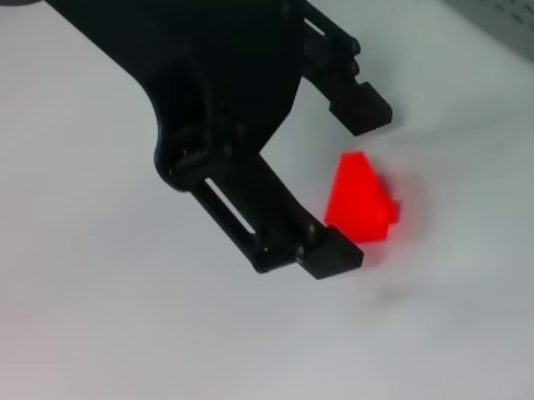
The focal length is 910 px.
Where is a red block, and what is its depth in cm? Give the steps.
Location: (363, 199)
Endpoints: (332, 190), (398, 208)
Size in the image = √((398 − 332)² + (208 − 190)²) = 68 px
Actual size ≈ 2.5 cm
Depth = focal length × actual size / size in the image = 910 × 2.5 / 68 = 33.5 cm
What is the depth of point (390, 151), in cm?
35.3
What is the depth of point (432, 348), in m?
0.289
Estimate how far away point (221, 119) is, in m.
0.252
